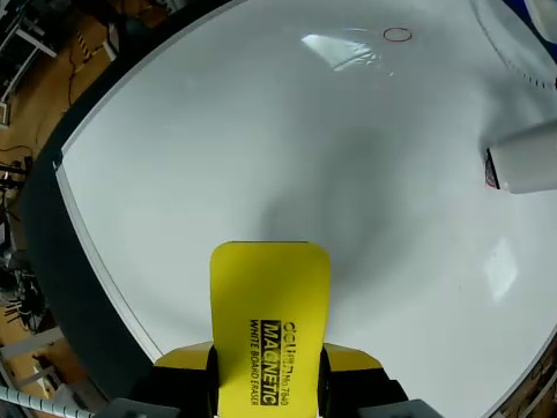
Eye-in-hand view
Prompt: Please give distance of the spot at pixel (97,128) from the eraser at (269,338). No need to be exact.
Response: 26 centimeters.

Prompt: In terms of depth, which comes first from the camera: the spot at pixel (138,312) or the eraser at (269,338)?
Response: The eraser at (269,338).

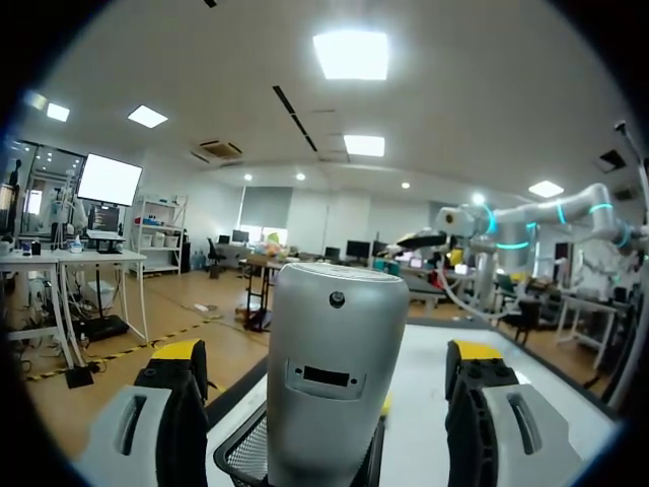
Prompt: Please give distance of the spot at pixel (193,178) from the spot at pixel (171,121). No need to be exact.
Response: 224 centimeters.

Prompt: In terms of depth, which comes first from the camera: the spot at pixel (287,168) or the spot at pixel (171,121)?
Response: The spot at pixel (171,121).

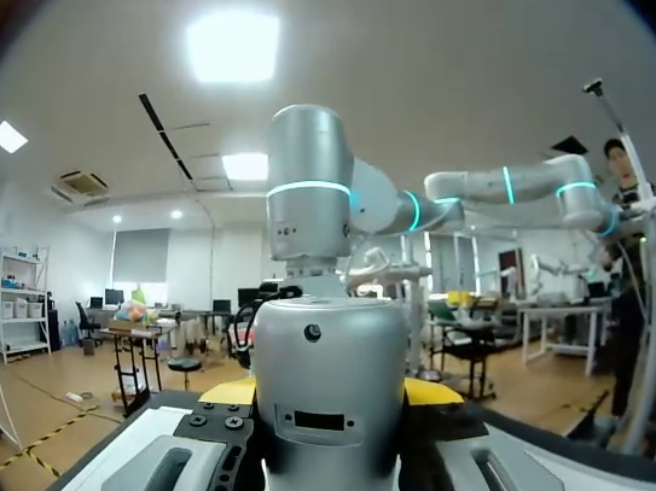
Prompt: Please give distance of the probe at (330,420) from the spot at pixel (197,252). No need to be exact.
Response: 508 centimeters.

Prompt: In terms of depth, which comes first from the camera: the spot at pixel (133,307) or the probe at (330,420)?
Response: The probe at (330,420).

